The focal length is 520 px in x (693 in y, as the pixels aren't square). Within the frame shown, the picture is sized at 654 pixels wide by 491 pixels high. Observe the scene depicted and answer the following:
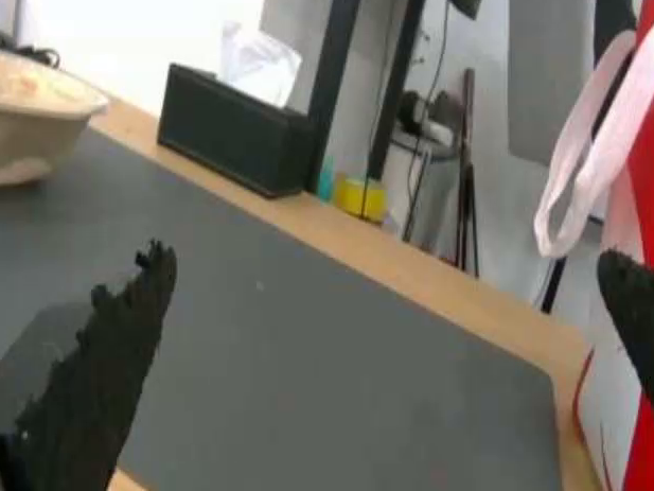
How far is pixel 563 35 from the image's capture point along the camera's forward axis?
1.514 meters

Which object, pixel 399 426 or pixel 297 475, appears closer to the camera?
pixel 297 475

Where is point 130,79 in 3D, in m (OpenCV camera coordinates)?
(-0.378, -0.242, 1.022)

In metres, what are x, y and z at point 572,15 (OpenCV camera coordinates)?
(0.704, -0.493, 1.454)

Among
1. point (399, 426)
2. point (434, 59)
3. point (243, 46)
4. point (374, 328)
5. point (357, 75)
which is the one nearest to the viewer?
point (399, 426)

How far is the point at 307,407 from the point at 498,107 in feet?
8.992

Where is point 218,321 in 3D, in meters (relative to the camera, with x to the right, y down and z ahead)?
(-0.081, 0.043, 0.394)

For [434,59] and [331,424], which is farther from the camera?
[434,59]

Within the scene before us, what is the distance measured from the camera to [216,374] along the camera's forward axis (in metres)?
0.343

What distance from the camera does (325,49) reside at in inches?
39.46

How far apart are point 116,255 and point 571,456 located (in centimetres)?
39.2

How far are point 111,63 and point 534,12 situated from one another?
1.283m

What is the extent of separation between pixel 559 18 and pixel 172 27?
1.134m

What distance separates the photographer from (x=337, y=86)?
101.9 cm

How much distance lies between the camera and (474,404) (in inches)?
16.94

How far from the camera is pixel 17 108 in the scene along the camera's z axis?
1.370 ft

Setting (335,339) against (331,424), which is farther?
(335,339)

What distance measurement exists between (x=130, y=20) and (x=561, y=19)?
1.193 meters

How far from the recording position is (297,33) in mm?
1006

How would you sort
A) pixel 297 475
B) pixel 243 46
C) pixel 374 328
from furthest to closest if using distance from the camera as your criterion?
pixel 243 46
pixel 374 328
pixel 297 475

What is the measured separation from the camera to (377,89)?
55.97 inches

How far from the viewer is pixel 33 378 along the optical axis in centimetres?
8.5

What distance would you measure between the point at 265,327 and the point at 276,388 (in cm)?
6.6
